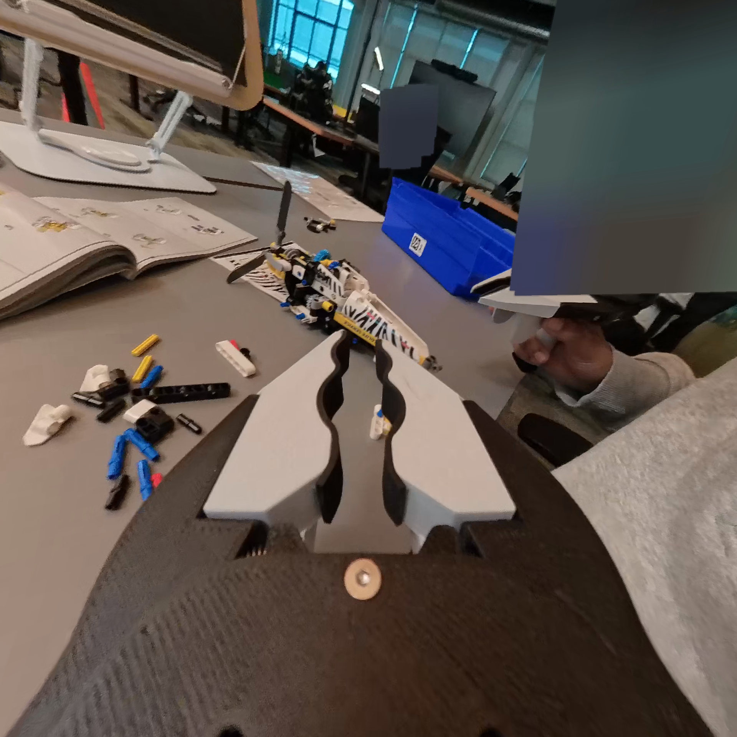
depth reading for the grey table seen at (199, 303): 10.9 in
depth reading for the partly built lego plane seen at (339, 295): 11.1 in
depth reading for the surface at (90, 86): 81.5 in
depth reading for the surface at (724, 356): 112.1 in
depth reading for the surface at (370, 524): 7.3 in
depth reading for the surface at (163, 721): 1.5 in
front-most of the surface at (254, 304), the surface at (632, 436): the surface at (632, 436)
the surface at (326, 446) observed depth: 3.1 in
